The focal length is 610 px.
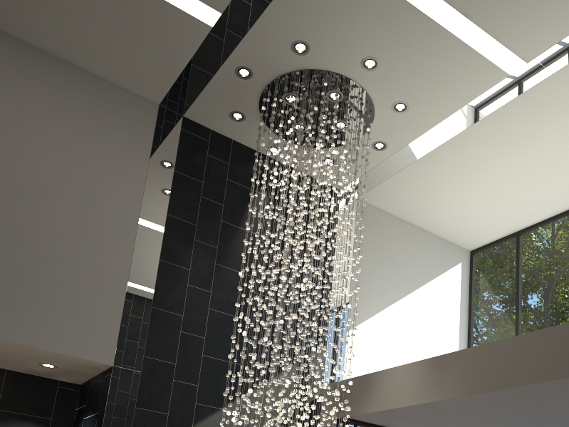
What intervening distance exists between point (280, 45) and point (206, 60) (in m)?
0.83

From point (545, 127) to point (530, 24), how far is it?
1.51m

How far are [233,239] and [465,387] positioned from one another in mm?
3249

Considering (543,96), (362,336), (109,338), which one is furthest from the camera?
(362,336)

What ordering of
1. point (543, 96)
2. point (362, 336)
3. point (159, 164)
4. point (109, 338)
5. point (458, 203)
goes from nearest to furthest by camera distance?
point (109, 338) < point (543, 96) < point (159, 164) < point (362, 336) < point (458, 203)

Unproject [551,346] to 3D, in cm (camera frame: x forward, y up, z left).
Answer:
(524, -113, -234)

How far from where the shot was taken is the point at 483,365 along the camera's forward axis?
5797 mm

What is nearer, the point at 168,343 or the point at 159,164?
the point at 168,343

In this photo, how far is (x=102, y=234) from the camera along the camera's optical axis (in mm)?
6689

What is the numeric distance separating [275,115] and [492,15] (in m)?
2.54

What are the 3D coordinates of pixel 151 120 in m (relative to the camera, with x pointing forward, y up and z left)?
(7.56, 1.00, 1.51)

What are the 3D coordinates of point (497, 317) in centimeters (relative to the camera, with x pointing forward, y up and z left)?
(891, -148, -313)

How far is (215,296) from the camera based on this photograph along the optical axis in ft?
23.4

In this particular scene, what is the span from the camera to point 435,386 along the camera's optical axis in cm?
622

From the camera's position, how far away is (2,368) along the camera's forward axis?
6.78m

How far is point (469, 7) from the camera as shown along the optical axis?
6.08 metres

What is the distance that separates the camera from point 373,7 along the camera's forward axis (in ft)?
20.4

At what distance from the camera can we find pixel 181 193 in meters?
7.41

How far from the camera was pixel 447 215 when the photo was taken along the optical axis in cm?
908

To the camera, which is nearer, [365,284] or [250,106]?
[250,106]

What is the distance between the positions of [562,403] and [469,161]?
10.9 ft

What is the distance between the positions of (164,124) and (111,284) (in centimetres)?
209
